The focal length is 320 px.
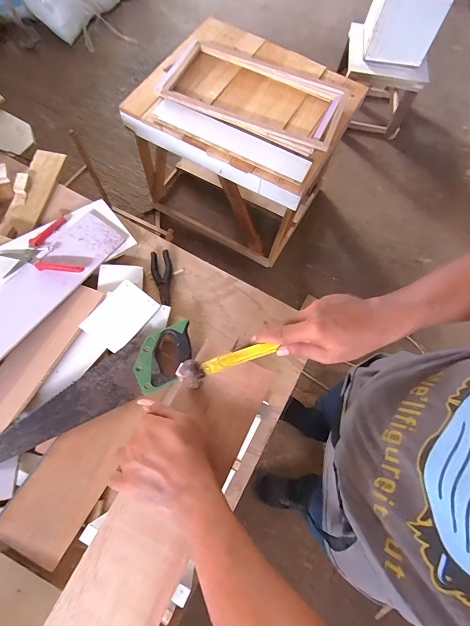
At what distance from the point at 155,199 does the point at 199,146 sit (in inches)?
25.74

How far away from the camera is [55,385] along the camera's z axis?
2.166 ft

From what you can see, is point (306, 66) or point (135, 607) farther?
point (306, 66)

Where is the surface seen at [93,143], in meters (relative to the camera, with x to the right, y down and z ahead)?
(-0.795, -0.954, 1.810)

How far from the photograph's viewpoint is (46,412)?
0.619m

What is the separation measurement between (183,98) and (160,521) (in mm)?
1322

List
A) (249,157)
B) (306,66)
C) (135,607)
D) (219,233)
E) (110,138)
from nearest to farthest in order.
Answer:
(135,607)
(249,157)
(306,66)
(219,233)
(110,138)

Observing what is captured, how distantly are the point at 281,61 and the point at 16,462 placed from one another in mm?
1589

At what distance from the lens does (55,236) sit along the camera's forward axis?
74.7 cm

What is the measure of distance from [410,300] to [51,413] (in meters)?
0.646

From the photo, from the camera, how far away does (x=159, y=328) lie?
0.725 meters

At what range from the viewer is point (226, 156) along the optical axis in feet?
3.751

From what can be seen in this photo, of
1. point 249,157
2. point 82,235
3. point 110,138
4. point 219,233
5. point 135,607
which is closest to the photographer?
point 135,607

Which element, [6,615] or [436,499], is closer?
[436,499]

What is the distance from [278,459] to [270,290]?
80.1 cm

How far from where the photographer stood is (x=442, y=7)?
1454 mm

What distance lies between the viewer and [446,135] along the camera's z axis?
2035mm

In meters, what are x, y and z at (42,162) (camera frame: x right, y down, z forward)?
(-0.516, -0.405, 0.862)

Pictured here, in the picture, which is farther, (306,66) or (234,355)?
(306,66)

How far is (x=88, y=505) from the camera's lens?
60.5cm

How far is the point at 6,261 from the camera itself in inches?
27.72

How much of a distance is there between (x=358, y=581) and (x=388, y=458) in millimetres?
315

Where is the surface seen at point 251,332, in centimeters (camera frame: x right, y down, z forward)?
(3.9, 4.6, 75.6)
